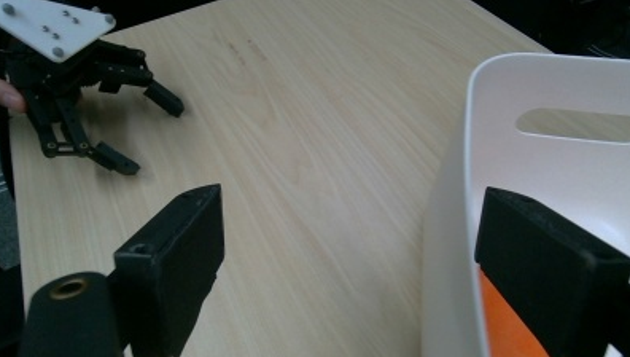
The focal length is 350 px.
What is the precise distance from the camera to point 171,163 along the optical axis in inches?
13.67

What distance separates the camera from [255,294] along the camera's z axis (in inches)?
10.69

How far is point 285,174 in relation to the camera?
0.33 metres

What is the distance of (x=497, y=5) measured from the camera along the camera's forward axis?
1.26 metres

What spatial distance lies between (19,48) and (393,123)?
0.34m

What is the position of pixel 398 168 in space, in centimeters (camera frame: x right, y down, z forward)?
(8.0, -1.0, 33.3)

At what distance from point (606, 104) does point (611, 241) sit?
13.4 cm

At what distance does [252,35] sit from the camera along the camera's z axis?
0.46 m

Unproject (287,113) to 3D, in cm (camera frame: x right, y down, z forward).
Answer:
(-3.0, -7.0, 37.8)

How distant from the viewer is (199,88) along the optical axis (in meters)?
0.41

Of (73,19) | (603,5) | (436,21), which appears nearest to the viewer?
(73,19)

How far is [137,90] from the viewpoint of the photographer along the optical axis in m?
0.41

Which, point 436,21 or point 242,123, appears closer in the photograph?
point 242,123

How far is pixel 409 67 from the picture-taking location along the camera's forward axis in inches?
16.32

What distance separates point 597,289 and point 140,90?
0.45 meters

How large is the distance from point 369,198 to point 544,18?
140.2 cm

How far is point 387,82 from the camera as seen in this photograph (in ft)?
1.32

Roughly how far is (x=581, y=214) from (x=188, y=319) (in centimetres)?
32.3

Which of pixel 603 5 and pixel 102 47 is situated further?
pixel 603 5

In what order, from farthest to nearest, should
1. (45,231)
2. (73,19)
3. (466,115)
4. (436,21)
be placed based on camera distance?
(436,21) → (45,231) → (73,19) → (466,115)

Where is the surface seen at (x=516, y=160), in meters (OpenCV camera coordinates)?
(0.150, -0.014, 0.255)

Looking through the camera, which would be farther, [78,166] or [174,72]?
[174,72]

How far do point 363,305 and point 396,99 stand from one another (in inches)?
8.94
